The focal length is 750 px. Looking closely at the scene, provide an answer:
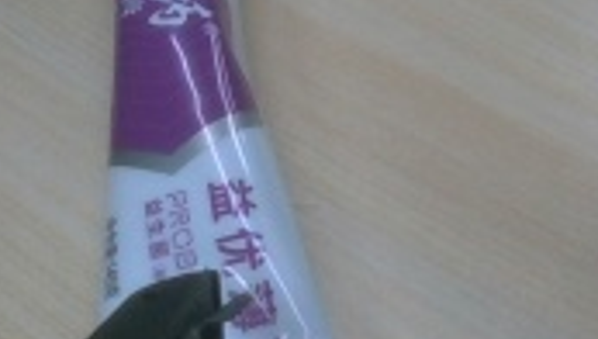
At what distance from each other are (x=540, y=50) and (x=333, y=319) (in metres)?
0.092

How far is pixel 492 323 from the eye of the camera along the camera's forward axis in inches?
5.69

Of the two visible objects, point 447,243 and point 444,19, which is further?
point 444,19

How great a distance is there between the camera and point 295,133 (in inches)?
7.09

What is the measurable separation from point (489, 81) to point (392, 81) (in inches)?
0.94

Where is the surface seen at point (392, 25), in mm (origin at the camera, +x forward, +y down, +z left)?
(200, -37, -25)

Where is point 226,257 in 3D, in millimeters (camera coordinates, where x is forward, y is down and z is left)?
(140, 16, 13)

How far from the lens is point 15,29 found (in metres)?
0.211

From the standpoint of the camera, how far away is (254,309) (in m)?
0.136

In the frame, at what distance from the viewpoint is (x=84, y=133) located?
0.186 m

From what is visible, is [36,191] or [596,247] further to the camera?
[36,191]

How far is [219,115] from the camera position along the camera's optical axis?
0.156 metres

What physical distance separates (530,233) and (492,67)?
0.050 metres

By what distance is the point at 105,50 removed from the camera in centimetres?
20.3

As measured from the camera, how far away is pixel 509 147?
172mm

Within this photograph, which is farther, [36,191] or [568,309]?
[36,191]

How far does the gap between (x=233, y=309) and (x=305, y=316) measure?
1.41 inches

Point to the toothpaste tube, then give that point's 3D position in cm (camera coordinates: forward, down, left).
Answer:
(188, 112), at (15.6, -1.1, 2.1)
